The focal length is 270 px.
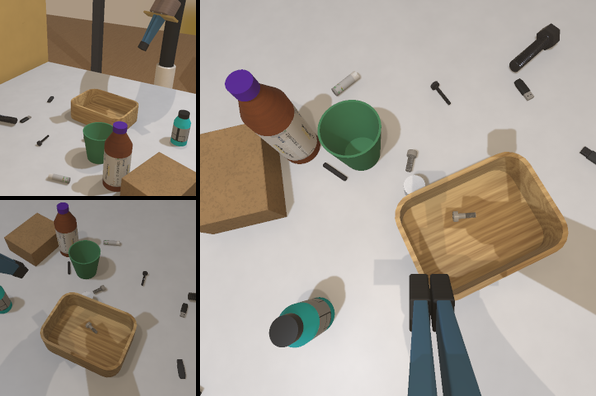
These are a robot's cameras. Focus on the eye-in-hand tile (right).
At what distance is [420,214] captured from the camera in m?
0.388

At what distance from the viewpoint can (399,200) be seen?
39.9 cm

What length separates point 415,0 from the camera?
495 mm

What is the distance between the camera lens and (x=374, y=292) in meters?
0.369

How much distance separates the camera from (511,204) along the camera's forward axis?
0.381 m

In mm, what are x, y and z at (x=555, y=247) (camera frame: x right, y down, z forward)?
(191, 59, 312)

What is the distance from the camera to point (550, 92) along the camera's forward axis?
1.397 feet

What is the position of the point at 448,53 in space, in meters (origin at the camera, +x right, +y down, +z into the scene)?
(0.089, -0.250, 0.459)

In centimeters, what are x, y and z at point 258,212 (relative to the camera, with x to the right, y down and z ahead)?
(-18.3, 1.9, 35.7)

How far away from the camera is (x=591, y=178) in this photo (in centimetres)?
38.5

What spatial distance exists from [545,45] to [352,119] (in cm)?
33.9

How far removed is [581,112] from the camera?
41.3 centimetres

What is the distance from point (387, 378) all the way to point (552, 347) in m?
0.215

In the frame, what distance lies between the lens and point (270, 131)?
32.9cm
